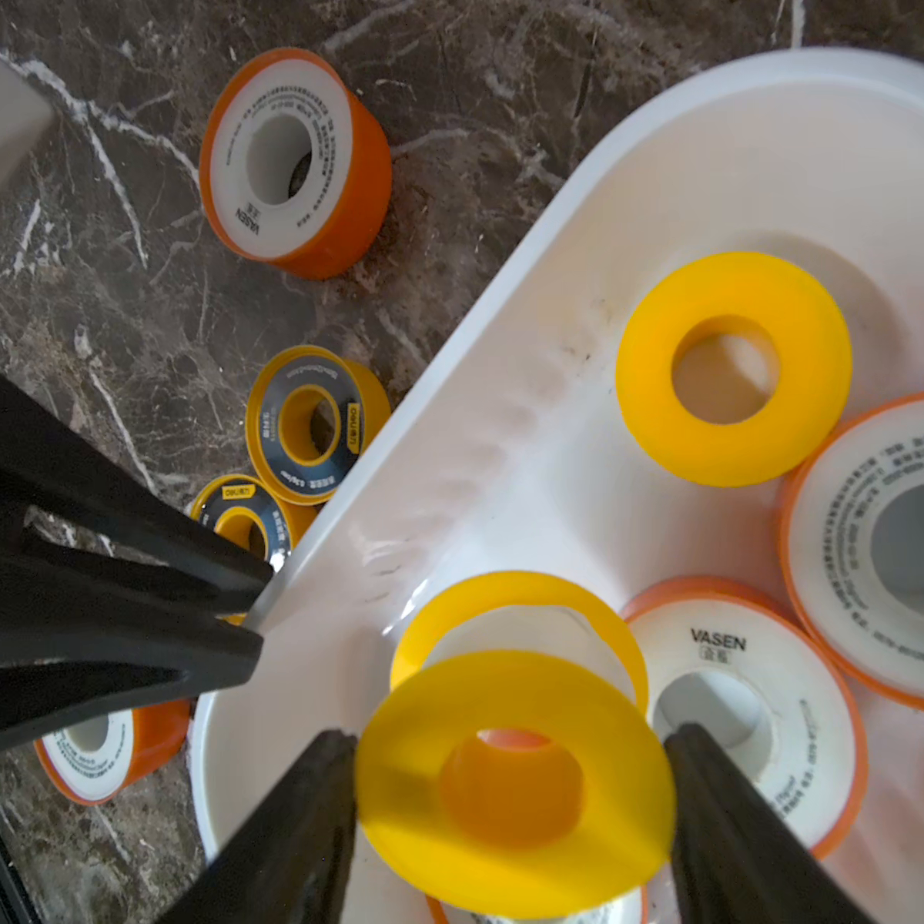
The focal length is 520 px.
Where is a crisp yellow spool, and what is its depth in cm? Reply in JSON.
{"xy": [505, 588], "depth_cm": 11.1}
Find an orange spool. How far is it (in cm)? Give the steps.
Position in the image: (294, 152)
Edge pixels: (206, 128), (389, 195)
Size in the image = sqrt((389 - 206)^2 + (195 - 128)^2) = 195 px
Physical size ≈ 7.7 cm
Distance = focal length * physical size / size in the image = 520 * 7.7 / 195 = 20.5 cm
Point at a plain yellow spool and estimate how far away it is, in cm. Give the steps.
Position in the image: (751, 296)
Edge pixels: (654, 289), (814, 449)
Size in the image = sqrt((814 - 654)^2 + (449 - 289)^2) = 226 px
Physical size ≈ 5.7 cm
Distance = focal length * physical size / size in the image = 520 * 5.7 / 226 = 13.1 cm
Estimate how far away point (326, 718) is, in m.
0.19
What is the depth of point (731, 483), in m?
0.14
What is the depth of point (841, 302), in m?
0.15
